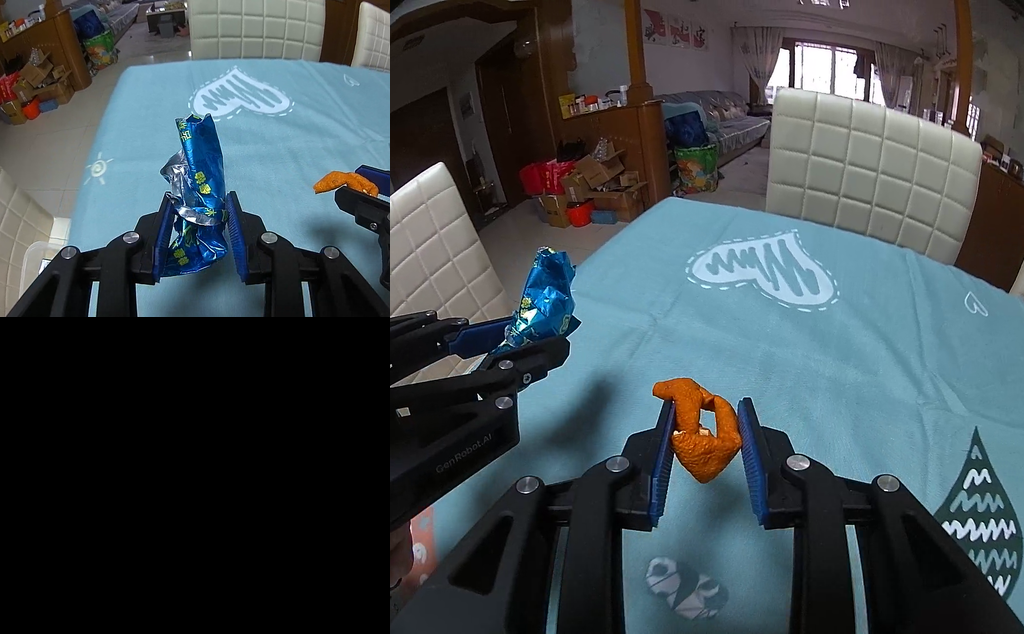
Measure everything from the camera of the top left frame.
(1) Checking: how far is pixel (271, 219) from the crinkled blue foil wrapper located at (201, 176), in inches?
Solution: 4.8in
(2) Answer this for the image: the crinkled blue foil wrapper located at (201, 176) closer to the camera than pixel (362, 160)? Write 1 for yes and 0 for no.
Solution: 1
(3) Pixel (336, 119) or pixel (325, 179), farther from camera?
Solution: pixel (336, 119)
(4) Compute the depth of pixel (321, 262) in camera coordinates. I need it in inches.
Solution: 2.4in
(5) Depth estimate for pixel (271, 219), please. I need it in inches.
Solution: 7.4in
